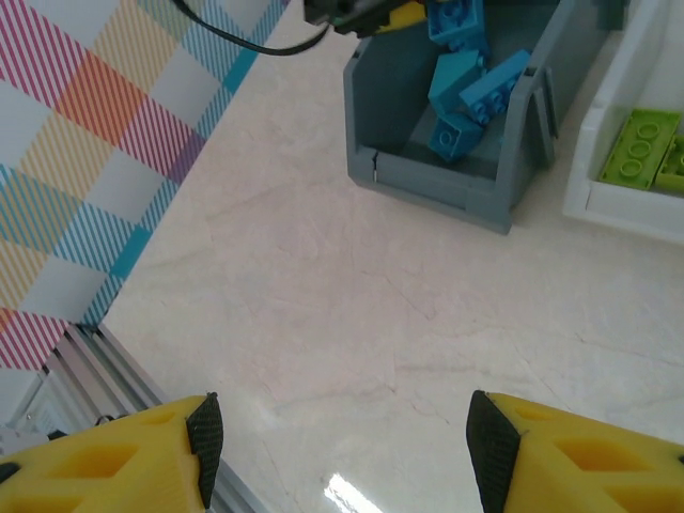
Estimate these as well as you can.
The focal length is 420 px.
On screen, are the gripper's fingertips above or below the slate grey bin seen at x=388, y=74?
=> below
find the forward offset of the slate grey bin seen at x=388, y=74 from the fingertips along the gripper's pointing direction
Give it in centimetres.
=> about 33.1 centimetres
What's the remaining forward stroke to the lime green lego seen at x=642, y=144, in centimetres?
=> about 24.5 centimetres
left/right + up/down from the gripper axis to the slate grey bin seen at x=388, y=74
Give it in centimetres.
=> 4.2 centimetres to the right, 5.5 centimetres up
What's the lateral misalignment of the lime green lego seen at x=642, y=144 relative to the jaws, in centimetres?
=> 22.2 centimetres to the right
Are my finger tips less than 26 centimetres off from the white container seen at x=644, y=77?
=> no
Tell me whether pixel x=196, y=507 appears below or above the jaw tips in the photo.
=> below
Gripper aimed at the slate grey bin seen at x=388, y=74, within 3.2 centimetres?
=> no
